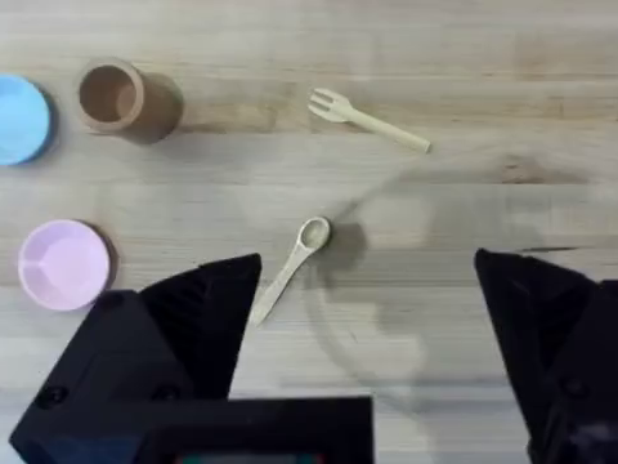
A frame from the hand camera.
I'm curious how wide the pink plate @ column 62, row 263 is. 8.5 cm wide.
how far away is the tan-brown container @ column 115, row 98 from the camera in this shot The camera is 40.4 cm from the tan-brown container @ column 115, row 98.
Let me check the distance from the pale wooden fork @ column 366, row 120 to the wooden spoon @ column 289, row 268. Roughly 14.7 cm in a straight line.
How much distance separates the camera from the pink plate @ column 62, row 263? That's 41.4 cm.
